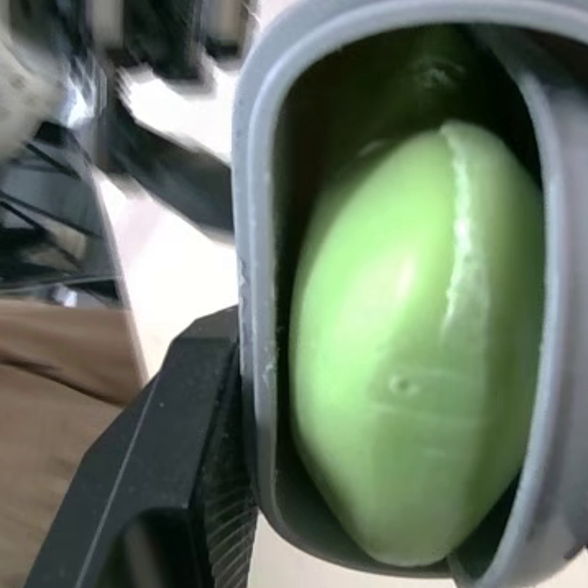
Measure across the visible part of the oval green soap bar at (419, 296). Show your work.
Real span ~ 4.4 cm
Edges: (392, 564), (436, 128)
Span in the image = sqrt((436 - 392)**2 + (564 - 128)**2) = 438 px
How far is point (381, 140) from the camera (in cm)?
6.2
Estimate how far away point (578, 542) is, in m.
0.062
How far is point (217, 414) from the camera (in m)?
0.063
